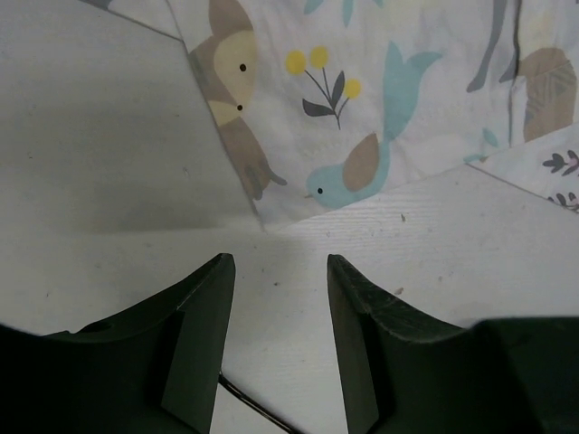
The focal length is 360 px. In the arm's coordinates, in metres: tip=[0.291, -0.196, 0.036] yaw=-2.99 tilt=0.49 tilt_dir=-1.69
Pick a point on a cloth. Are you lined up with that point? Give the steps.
Cloth: pixel (342, 101)
Spot straight below the gripper: (272, 235)
Offset right in the picture ~ 0.031 m
Offset up in the picture ~ 0.062 m
Picture right, in the arm's axes = (cos(yaw), sin(yaw)) = (cos(-2.99), sin(-2.99)) = (-0.989, -0.151)
Picture up, in the arm's axes = (-sin(yaw), cos(yaw)) = (0.151, -0.989)
Move = offset right * picture right + offset up * picture up = 0.031 * (-0.989, -0.151) + 0.062 * (0.151, -0.989) = (-0.021, -0.066) m
Target = tip + move = (0.291, -0.196) + (-0.021, -0.066) = (0.270, -0.262) m
Length of the move = sqrt((-0.021)**2 + (-0.066)**2) = 0.069 m
Lined up (within 0.02 m)? 0.069 >= 0.02, so no
